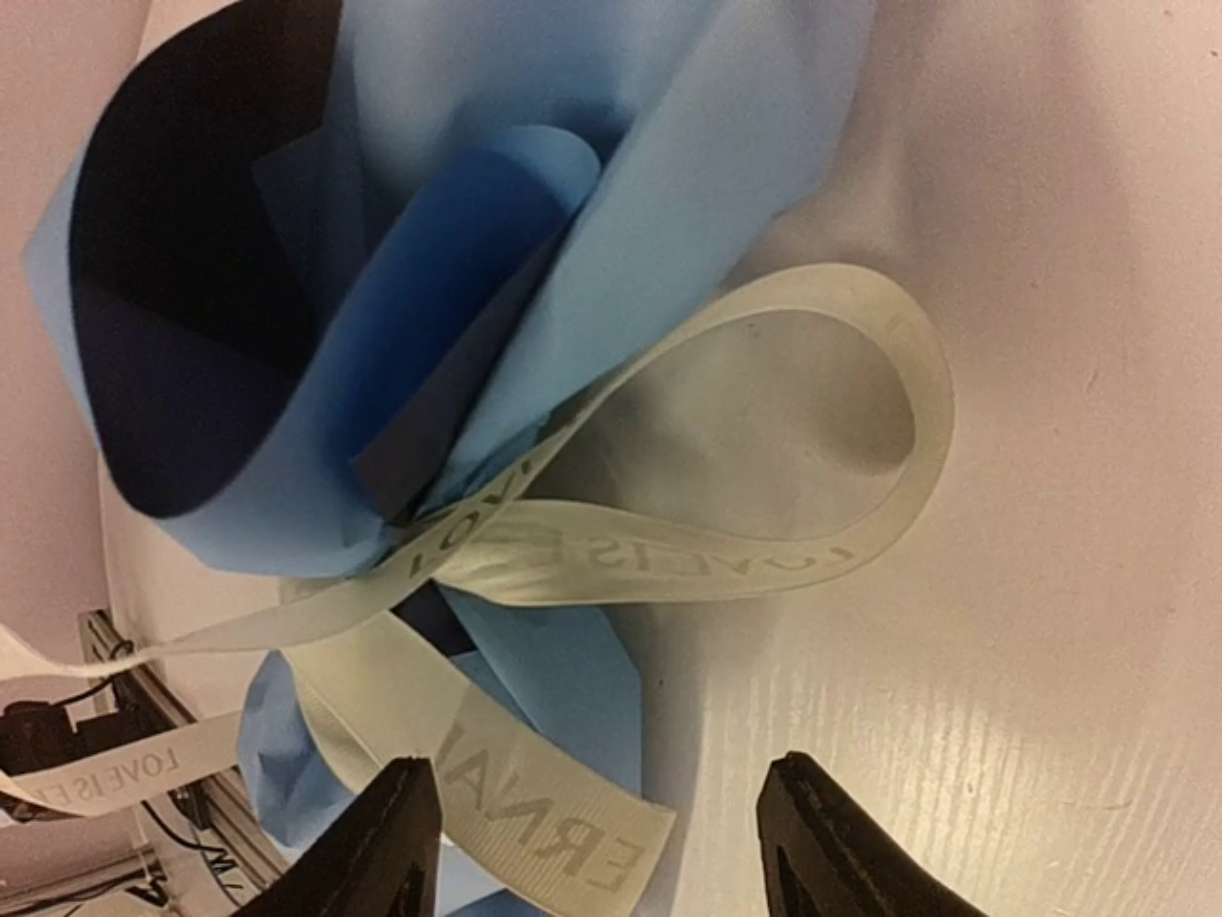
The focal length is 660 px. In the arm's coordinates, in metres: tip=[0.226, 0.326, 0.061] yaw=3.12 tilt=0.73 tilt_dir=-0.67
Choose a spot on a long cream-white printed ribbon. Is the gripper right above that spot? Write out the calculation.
Long cream-white printed ribbon: pixel (499, 545)
Where the gripper would land: (768, 664)
Offset right in the image: about -0.040 m
Offset up in the image: about 0.032 m
Image right, in the arm's axes = (cos(yaw), sin(yaw)) = (cos(3.12), sin(3.12)) = (-1.000, 0.022)
Image up, in the arm's axes = (-sin(yaw), cos(yaw)) = (-0.022, -1.000)
Move = offset right * image right + offset up * image up = -0.040 * (-1.000, 0.022) + 0.032 * (-0.022, -1.000) = (0.039, -0.033) m
New position = tip + move = (0.226, 0.326) + (0.039, -0.033) = (0.265, 0.293) m
Length of the move = sqrt(0.039^2 + (-0.033)^2) = 0.051 m
Lined up (within 0.02 m)? 0.051 >= 0.02, so no
